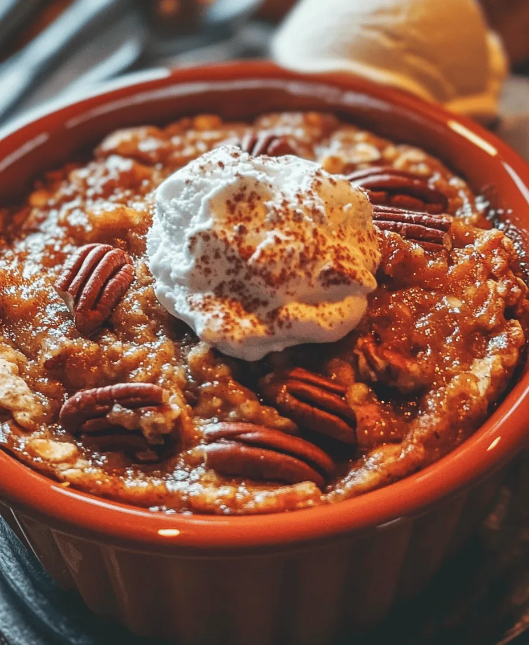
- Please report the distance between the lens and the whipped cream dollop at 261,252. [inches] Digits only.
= 9.5
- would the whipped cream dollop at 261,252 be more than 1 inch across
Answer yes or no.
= yes
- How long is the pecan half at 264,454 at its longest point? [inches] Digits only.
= 1.1
